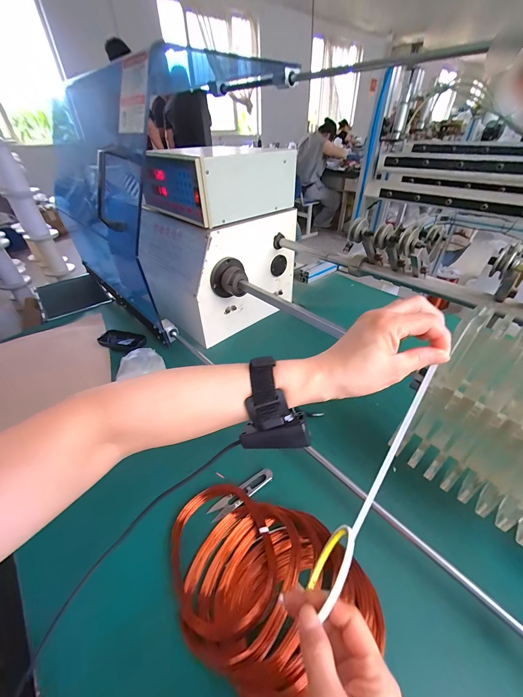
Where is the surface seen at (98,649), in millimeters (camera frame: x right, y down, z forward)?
(-202, 372, 334)

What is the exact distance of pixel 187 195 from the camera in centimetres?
51.1

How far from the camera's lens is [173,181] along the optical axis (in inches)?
21.22

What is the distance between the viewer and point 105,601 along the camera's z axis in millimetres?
358

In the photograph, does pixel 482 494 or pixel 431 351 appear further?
pixel 482 494

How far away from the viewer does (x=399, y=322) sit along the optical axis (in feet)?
0.726

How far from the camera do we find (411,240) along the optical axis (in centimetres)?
39.1

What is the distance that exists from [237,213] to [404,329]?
57.5 cm

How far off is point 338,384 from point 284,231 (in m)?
0.517

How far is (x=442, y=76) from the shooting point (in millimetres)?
787

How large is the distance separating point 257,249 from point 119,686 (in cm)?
71.2

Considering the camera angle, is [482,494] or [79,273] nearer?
[482,494]

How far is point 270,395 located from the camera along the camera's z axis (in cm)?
23.5

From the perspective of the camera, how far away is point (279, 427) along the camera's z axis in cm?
26.8

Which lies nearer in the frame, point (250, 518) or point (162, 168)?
point (250, 518)

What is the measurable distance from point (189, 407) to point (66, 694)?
0.382 m

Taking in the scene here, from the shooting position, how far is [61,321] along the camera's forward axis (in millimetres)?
741

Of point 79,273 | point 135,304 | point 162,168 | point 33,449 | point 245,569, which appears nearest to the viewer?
point 33,449

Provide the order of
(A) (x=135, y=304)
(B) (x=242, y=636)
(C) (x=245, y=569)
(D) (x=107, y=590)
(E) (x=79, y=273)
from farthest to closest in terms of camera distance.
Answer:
(E) (x=79, y=273) → (A) (x=135, y=304) → (D) (x=107, y=590) → (C) (x=245, y=569) → (B) (x=242, y=636)

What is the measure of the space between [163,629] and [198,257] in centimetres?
58.6

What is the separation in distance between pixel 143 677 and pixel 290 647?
0.212 meters

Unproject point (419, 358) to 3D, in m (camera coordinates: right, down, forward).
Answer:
(0.138, 0.009, 0.234)

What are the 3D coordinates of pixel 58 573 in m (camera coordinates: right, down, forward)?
(-0.267, 0.297, 0.356)
